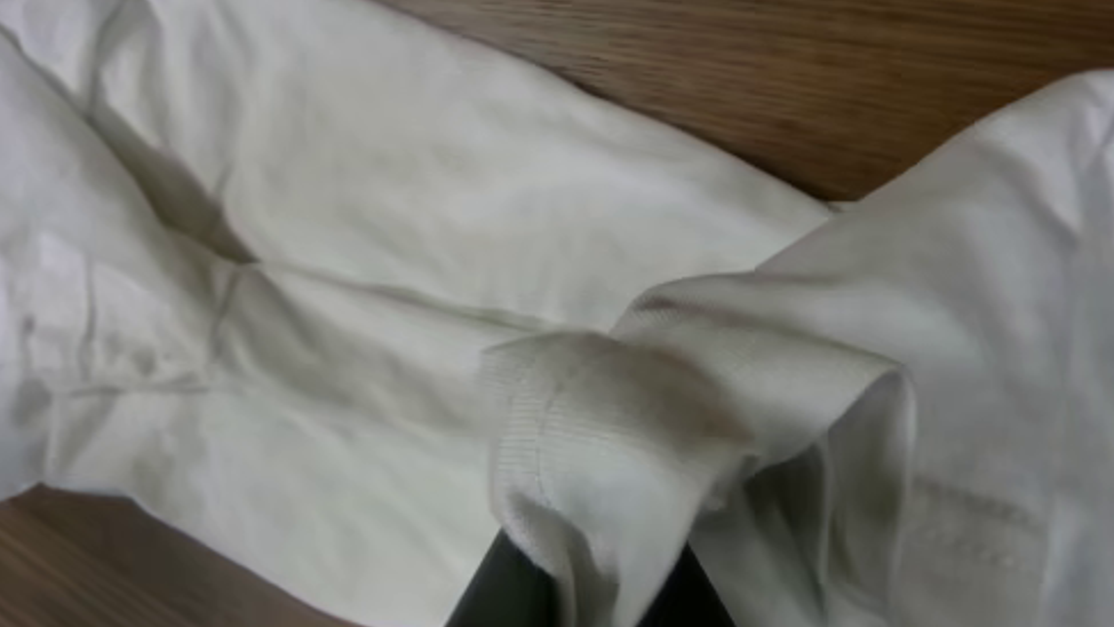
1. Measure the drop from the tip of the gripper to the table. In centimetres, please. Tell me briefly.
I'd estimate 9.6 centimetres.
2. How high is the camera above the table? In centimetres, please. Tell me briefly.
The camera is at 18.1 centimetres.
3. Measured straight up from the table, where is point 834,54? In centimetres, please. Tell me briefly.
It's 0.0 centimetres up.
